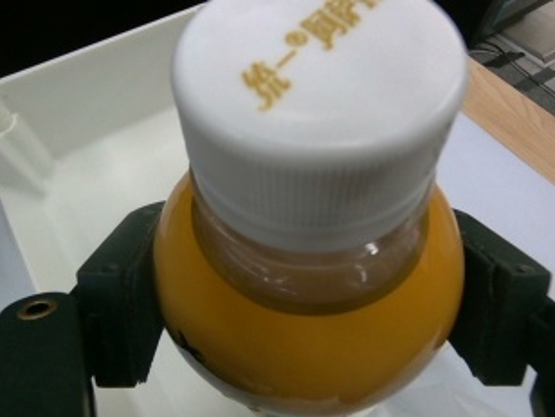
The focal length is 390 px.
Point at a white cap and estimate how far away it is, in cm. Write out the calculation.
Pixel: (319, 83)
Edges: (182, 126), (449, 126)
Size in pixels = 449 - 182 = 267 px
Real size ≈ 3.4 cm
Distance = focal length × real size / size in pixels = 390 × 3.4 / 267 = 5.0 cm
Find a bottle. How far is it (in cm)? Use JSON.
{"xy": [309, 271], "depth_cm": 6.4}
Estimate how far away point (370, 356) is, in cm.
7.0
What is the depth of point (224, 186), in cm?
5.3
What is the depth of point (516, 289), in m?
0.073
